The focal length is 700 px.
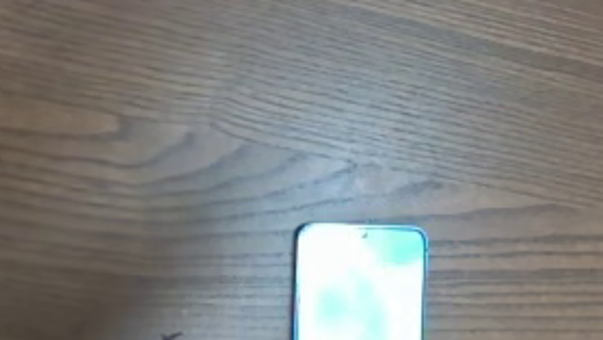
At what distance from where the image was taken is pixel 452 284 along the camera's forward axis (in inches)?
16.16

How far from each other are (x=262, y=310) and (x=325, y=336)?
0.037 metres

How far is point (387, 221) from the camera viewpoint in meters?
0.405

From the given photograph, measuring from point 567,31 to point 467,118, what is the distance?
0.090 meters

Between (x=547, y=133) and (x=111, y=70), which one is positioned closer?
(x=111, y=70)

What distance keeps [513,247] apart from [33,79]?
0.287 m

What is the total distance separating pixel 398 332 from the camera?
39.3cm

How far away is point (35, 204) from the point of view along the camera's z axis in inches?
14.52

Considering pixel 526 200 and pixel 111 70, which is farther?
pixel 526 200

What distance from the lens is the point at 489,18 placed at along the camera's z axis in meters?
0.425

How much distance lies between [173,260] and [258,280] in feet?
0.153

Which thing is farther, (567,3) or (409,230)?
(567,3)

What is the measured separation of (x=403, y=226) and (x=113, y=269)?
0.159m

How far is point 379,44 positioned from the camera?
41.0 cm

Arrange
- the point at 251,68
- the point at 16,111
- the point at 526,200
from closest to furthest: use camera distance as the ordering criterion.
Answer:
the point at 16,111, the point at 251,68, the point at 526,200

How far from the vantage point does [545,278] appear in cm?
42.3

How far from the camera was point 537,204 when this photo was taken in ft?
1.392

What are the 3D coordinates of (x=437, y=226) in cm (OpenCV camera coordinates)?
(8.1, 3.3, 41.1)

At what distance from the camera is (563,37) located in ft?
1.425

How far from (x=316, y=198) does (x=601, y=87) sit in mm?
200

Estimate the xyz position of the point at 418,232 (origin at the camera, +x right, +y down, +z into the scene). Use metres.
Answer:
(0.067, 0.036, 0.399)

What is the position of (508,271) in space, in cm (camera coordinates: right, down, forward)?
(12.6, 6.2, 41.8)

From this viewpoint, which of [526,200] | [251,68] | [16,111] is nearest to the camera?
[16,111]
